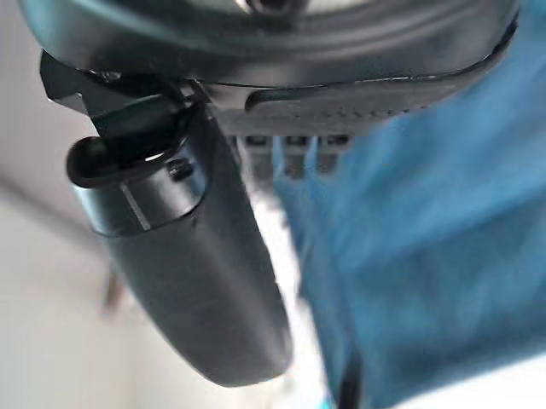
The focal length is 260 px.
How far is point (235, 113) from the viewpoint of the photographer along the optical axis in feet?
0.227

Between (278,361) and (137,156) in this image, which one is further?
(278,361)

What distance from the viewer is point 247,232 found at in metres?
0.074

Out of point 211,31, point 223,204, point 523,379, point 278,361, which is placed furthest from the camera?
point 523,379

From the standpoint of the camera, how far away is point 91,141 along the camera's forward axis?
0.198 ft

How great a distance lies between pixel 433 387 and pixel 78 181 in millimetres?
294

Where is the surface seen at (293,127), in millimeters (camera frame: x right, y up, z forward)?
(6, 27, 80)

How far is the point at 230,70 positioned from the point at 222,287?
5.2 centimetres

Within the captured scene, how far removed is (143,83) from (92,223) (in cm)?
3.2

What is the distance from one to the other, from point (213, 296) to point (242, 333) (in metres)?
0.019

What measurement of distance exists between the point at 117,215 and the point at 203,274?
0.96 inches

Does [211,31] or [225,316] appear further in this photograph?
[225,316]

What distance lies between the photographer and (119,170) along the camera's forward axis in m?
0.059

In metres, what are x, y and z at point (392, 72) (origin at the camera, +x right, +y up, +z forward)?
(0.023, 0.027, 0.050)

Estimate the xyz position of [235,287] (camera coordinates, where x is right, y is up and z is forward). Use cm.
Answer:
(-1.0, -2.1, 7.2)

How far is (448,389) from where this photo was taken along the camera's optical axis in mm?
217

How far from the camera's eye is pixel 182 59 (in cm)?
4.8

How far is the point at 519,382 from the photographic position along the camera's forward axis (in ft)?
0.637

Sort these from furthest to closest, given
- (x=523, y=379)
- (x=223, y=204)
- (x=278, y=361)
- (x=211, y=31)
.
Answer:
(x=523, y=379), (x=278, y=361), (x=223, y=204), (x=211, y=31)

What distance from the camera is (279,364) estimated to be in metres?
0.096

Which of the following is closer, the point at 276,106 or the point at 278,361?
the point at 276,106

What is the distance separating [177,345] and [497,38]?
0.105m

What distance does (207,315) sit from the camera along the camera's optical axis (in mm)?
73
